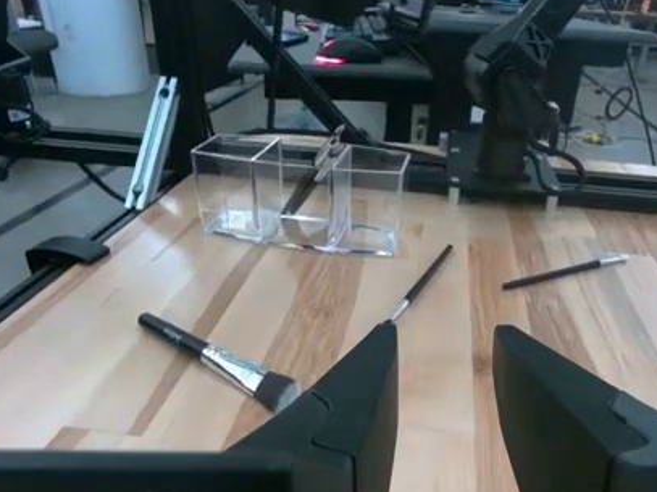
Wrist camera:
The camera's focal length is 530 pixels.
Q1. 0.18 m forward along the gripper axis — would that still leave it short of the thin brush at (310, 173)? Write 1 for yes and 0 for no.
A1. 1

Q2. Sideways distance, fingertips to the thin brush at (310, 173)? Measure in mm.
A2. left: 80

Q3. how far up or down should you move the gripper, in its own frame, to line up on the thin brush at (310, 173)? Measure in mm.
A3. down: 34

